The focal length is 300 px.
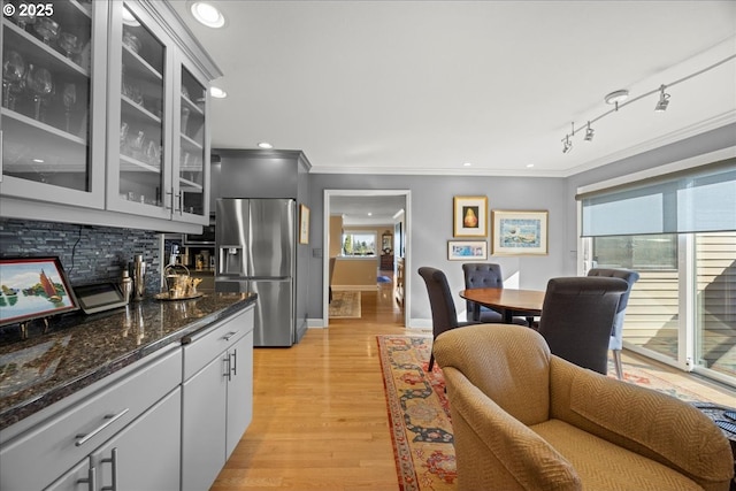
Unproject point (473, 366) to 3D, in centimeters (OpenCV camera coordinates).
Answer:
(44, 51, 124)

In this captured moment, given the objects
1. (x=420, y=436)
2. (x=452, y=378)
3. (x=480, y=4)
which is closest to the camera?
(x=452, y=378)

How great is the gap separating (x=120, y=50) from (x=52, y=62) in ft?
0.79

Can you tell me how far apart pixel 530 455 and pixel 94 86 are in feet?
6.16

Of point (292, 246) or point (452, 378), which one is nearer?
point (452, 378)

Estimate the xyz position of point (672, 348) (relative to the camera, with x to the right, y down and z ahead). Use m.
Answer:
(3.27, 1.11, 3.19)

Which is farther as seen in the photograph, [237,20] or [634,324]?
[634,324]

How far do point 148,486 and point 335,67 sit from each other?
7.51 feet

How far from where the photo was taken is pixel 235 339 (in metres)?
1.65

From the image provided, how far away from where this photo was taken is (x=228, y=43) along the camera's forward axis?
1753mm

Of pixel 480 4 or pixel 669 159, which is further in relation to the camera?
pixel 669 159

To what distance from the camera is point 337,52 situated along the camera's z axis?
1.83 meters

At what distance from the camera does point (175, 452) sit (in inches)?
43.4

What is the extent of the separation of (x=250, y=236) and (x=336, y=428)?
7.81ft

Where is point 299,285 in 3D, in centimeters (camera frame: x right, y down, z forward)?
(-89, 53, 387)

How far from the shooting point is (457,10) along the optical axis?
1.50m

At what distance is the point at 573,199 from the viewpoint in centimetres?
445

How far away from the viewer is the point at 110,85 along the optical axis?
3.80 ft

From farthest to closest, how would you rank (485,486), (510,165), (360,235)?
1. (360,235)
2. (510,165)
3. (485,486)

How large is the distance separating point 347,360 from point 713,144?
409 centimetres

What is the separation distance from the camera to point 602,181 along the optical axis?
3979 millimetres

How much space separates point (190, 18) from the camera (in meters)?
1.57

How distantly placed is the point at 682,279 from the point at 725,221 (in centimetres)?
69
